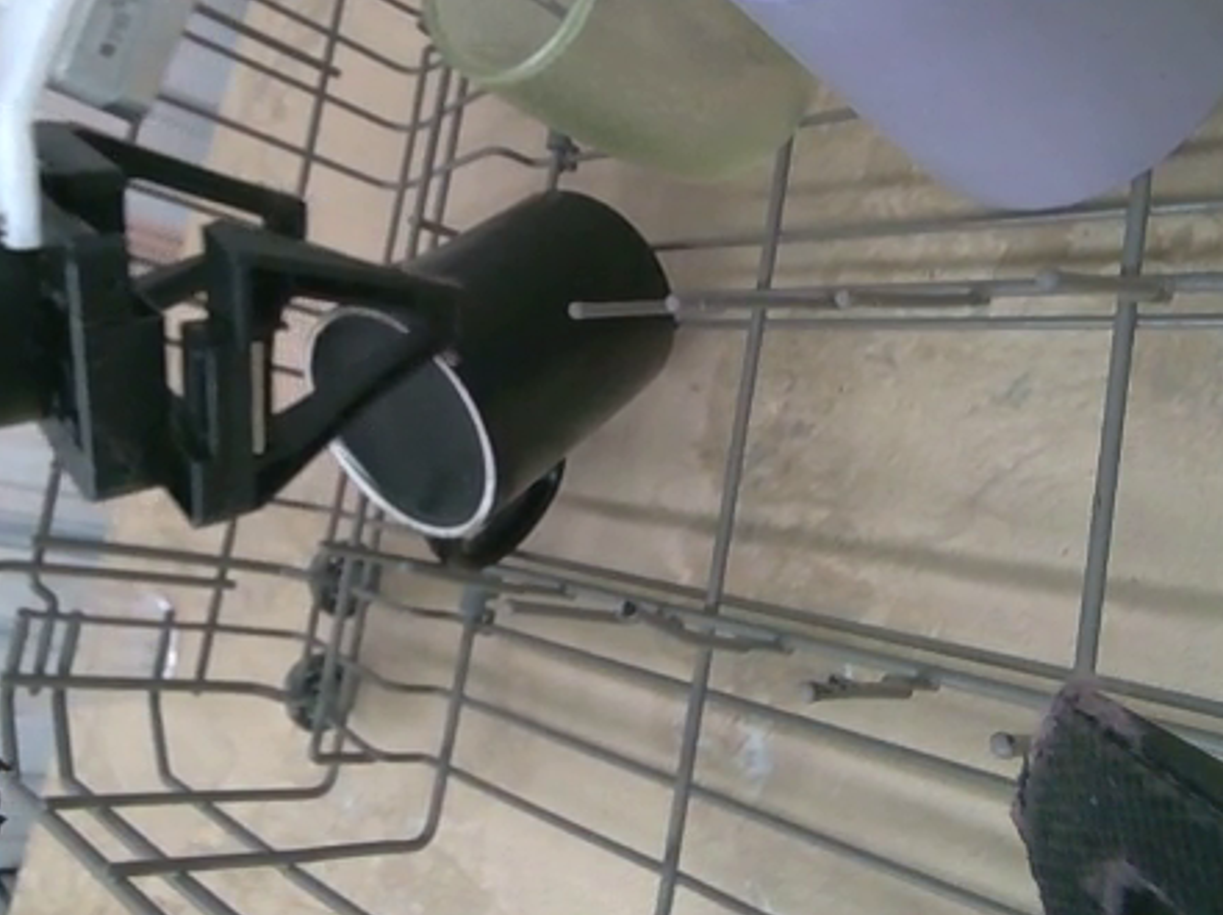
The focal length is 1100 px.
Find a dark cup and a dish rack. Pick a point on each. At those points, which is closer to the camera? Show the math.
Dark cup: at (456, 447), depth ≈ 33.2 cm
Dish rack: at (561, 725), depth ≈ 41.4 cm
Compare the depths: 33.2 < 41.4
Closer to the camera: dark cup
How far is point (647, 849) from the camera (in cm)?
37.3
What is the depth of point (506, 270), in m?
0.330
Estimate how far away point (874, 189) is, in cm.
36.7
